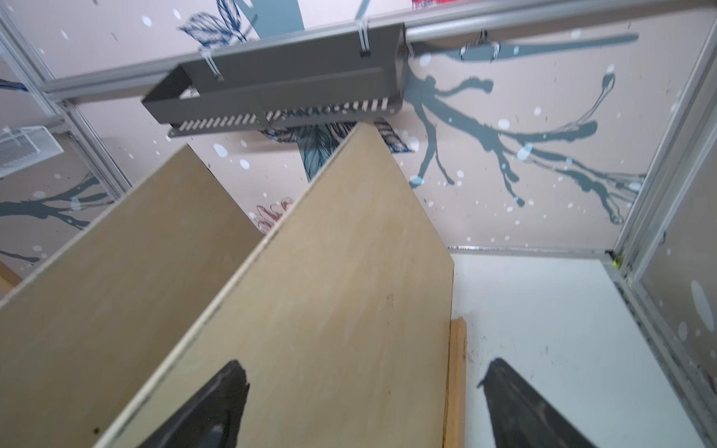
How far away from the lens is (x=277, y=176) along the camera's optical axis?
66.2 cm

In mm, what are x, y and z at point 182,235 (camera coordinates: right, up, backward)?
(-198, -12, -314)

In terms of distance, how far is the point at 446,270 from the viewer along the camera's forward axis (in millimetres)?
473

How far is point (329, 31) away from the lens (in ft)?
1.365

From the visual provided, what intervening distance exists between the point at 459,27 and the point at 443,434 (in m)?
0.492

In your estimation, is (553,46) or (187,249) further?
(553,46)

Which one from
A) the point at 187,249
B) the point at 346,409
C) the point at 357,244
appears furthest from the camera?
the point at 187,249

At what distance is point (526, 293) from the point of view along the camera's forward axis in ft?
1.622

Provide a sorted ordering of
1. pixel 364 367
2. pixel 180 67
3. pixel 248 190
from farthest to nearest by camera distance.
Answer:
pixel 248 190 > pixel 180 67 > pixel 364 367

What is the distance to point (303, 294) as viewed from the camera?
215 millimetres

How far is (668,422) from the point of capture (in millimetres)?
330

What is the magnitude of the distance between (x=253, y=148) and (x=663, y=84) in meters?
0.727

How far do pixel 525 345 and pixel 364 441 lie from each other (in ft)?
1.072

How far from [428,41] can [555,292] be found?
0.459 metres

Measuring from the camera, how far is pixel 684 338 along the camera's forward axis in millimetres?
419

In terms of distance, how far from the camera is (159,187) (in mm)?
305

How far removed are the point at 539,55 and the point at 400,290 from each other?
0.390 metres

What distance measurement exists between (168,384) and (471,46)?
51.3 cm

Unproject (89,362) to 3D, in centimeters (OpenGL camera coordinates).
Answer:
(-20.6, -9.9, -21.8)

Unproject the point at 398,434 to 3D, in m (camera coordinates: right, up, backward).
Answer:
(0.037, -0.181, -0.258)

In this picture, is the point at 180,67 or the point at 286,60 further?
the point at 180,67

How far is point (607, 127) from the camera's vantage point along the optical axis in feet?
1.412

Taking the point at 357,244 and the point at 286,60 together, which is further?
the point at 286,60
